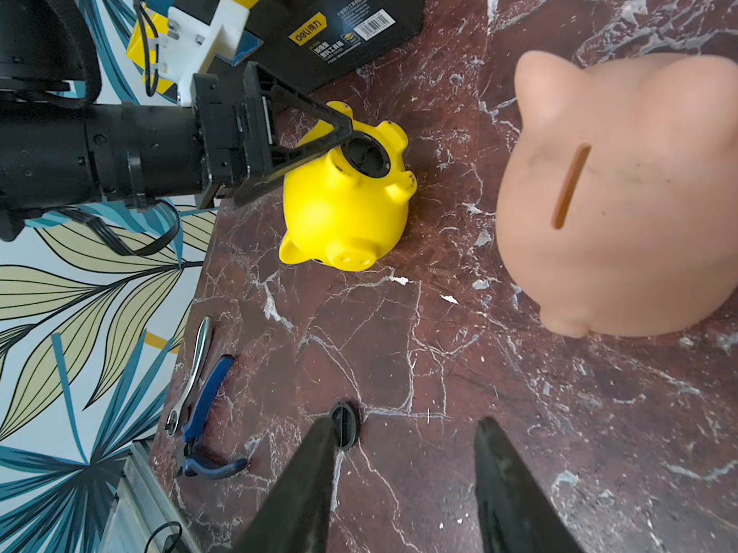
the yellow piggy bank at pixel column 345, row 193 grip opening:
9.6 centimetres.
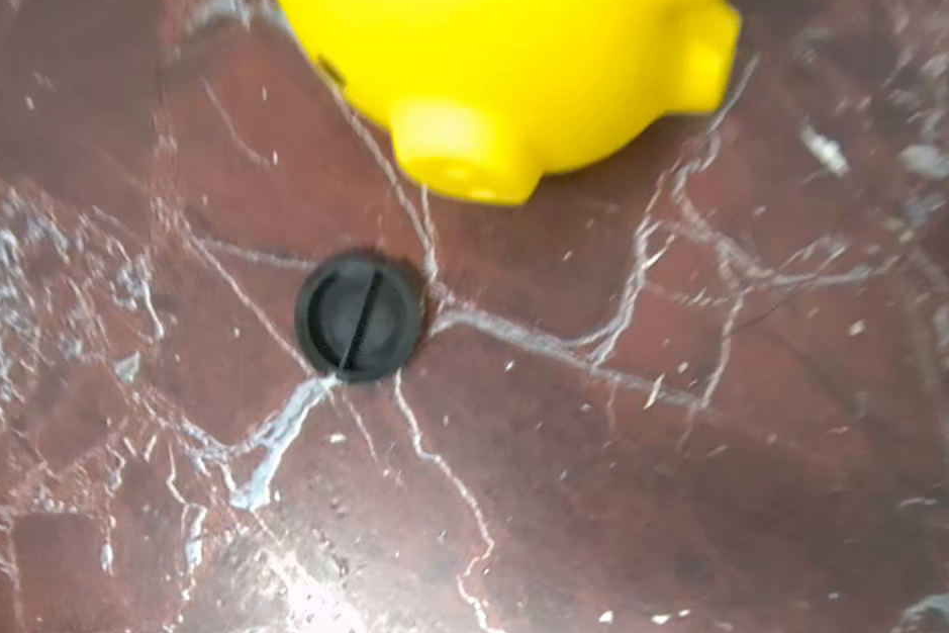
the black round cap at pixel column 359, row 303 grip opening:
3.6 centimetres.
